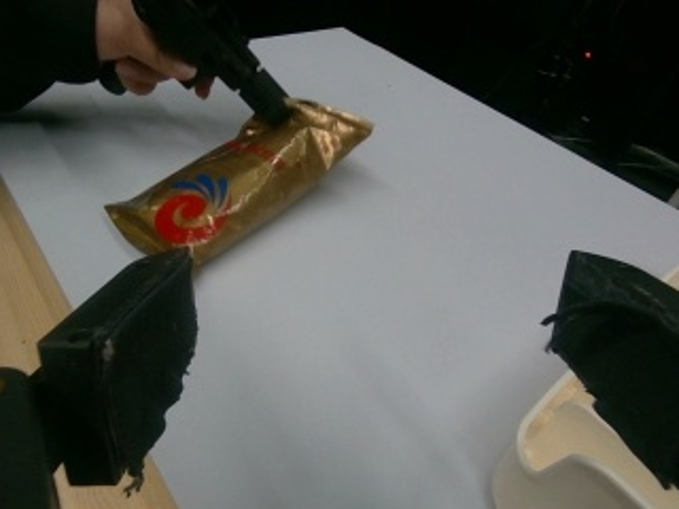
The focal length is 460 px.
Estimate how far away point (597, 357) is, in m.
0.084
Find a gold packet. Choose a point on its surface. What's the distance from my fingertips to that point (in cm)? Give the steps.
Where the fingertips would meet: at (364, 289), depth ≈ 11.2 cm
Gold packet: at (196, 213), depth ≈ 29.7 cm
Ahead = object depth - fingertip depth = 29.7 - 11.2 = 18.5 cm
Right of the fingertips ≈ -9.3 cm
Down from the fingertips ≈ -3.6 cm
Straight-line distance = √(ahead² + right² + down²) = √(18.5² + (-9.3)² + (-3.6)²) = 21.0 cm
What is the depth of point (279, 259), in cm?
32.1
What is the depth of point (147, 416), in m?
0.073
